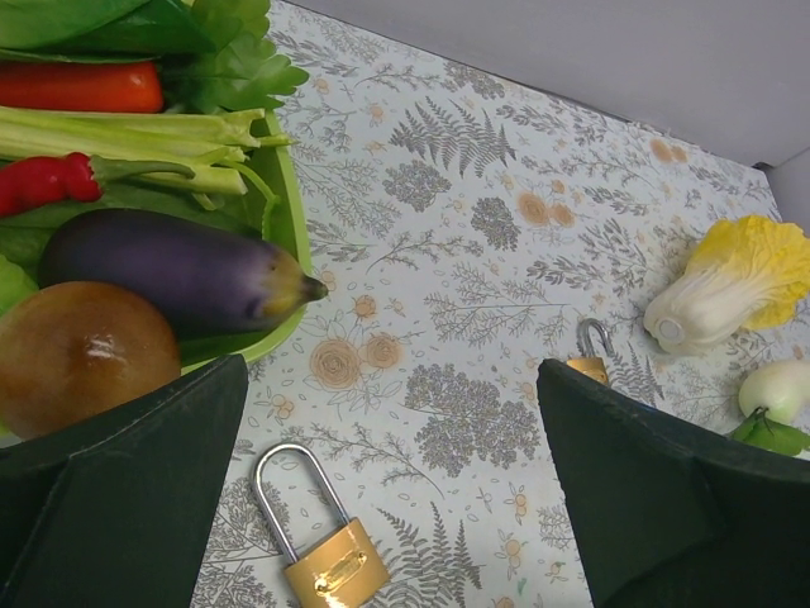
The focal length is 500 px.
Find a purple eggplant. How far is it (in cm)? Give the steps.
Position in the image: (218, 281)
Edge pixels: (49, 241), (297, 308)
Size in pixels = √((297 − 49)² + (308 − 241)²) = 257 px
Actual size ≈ 12.9 cm
Distance = focal length × actual size ÷ size in pixels = 500 × 12.9 ÷ 257 = 25.1 cm
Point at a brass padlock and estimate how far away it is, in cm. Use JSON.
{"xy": [595, 364], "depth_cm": 46.7}
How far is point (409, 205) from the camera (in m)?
0.462
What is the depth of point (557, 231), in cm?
53.4
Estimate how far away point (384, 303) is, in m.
0.413
